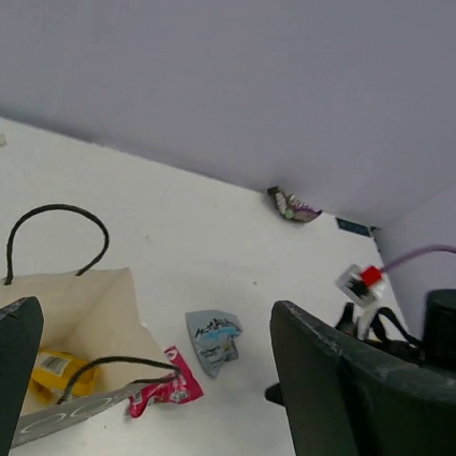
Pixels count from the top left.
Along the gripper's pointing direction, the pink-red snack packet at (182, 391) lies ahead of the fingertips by 5.3 in.
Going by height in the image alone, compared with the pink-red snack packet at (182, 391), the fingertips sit higher.
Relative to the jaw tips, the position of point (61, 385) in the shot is lower.
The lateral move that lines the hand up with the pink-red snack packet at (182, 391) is 0.9 in to the right.
